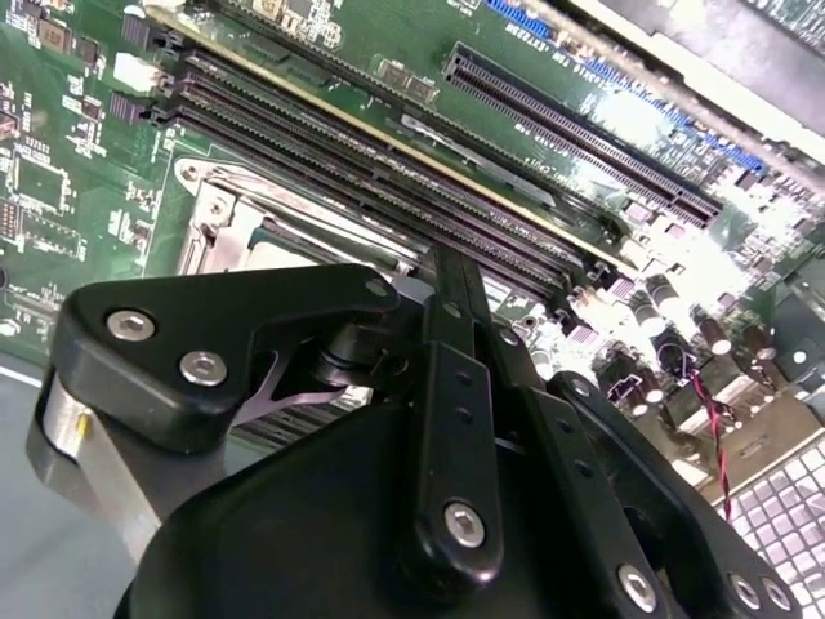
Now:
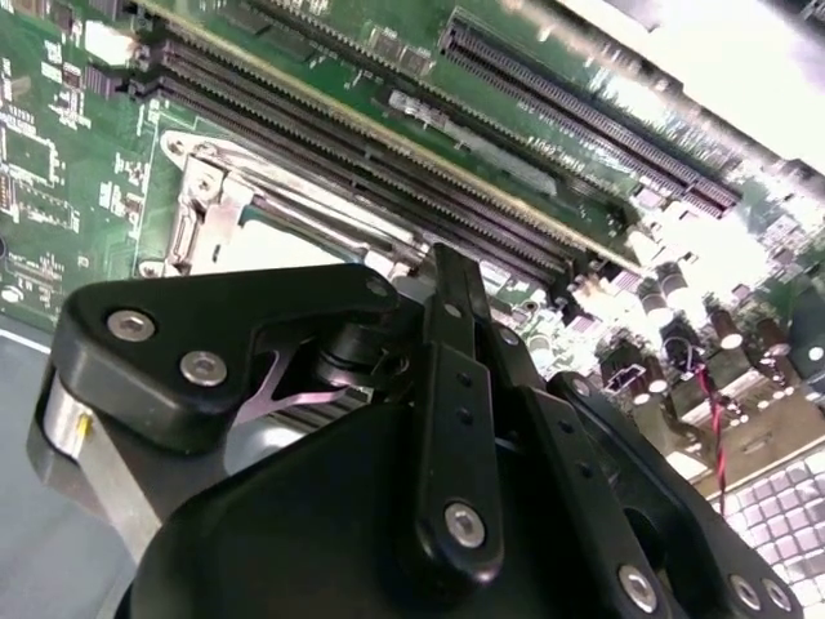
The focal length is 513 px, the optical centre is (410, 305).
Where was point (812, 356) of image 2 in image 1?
[797, 359]
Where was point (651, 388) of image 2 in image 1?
[648, 398]
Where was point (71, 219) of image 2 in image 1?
[78, 248]
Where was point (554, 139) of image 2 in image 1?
[549, 160]
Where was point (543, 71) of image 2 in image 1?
[538, 96]
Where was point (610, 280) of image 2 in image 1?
[606, 289]
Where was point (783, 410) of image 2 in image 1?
[774, 412]
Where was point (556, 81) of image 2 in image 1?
[550, 105]
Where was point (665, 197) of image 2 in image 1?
[652, 211]
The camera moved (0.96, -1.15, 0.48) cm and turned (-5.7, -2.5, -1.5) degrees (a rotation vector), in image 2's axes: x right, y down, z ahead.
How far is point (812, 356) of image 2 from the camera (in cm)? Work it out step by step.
Match in image 1: (797, 359)
Lens distortion: small
Without the rotation = (797, 359) rotated by (5.7, 2.5, 1.5) degrees = (830, 319)
Parallax in y = 319 - 356 = -37 px
Pixels from centre = 319 - 305 = 14 px
Depth = (focal length × move down - pixels from centre × move ahead) / parallax = (513 × (-1.15) - 14 × 0.48) / (-37) = (-589.95 - 6.72) / (-37) = -596.67 / (-37) = 16.1 cm
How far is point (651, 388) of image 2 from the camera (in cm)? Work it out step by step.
Match in image 1: (648, 398)
Lens distortion: small
Without the rotation = (648, 398) rotated by (5.7, 2.5, 1.5) degrees = (670, 354)
Parallax in y = 354 - 388 = -34 px
Pixels from centre = 354 - 305 = 49 px
Depth = (focal length × move down - pixels from centre × move ahead) / parallax = (513 × (-1.15) - 49 × 0.48) / (-34) = (-589.95 - 23.52) / (-34) = -613.47 / (-34) = 18.0 cm
